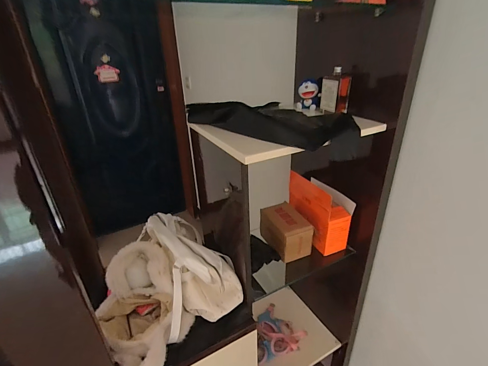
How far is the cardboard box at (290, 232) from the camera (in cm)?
89.3
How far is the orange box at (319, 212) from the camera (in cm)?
92.5
